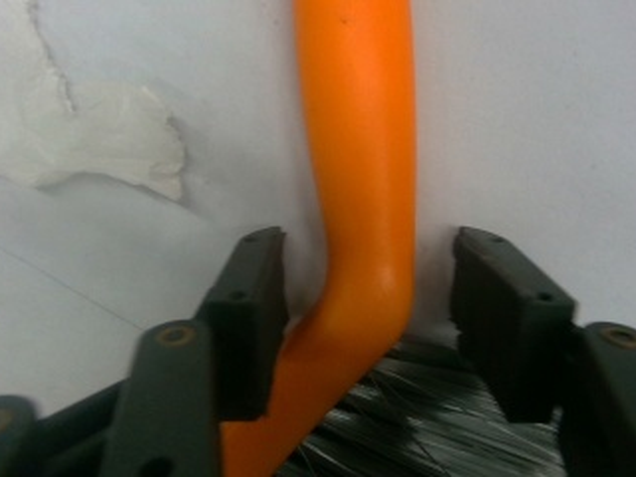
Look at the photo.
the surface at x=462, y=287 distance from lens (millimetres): 85
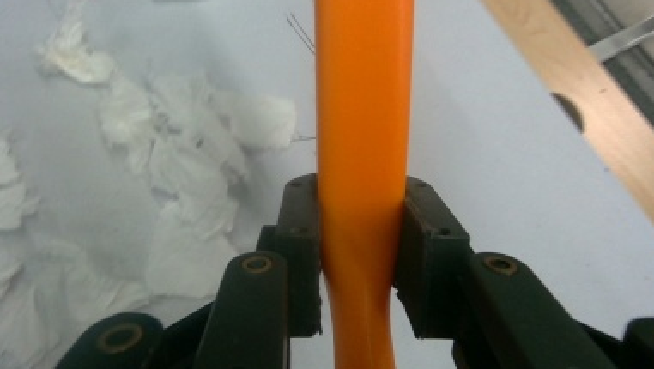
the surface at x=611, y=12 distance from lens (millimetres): 1326
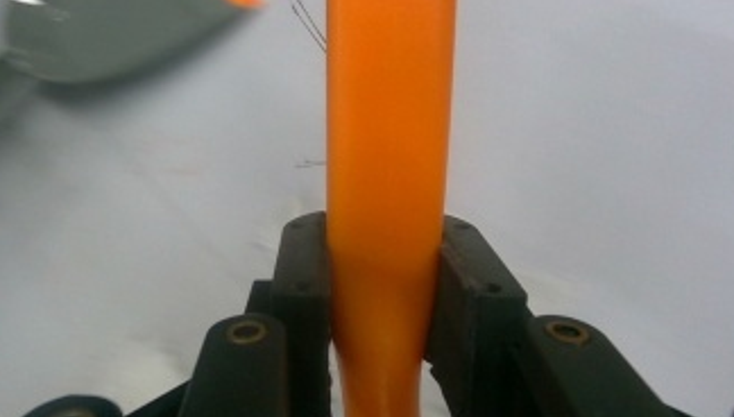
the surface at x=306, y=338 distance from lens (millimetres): 76
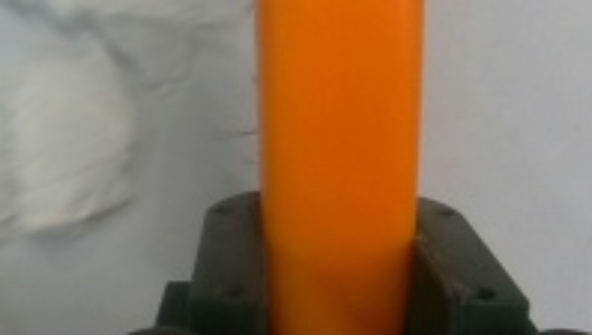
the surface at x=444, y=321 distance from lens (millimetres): 77
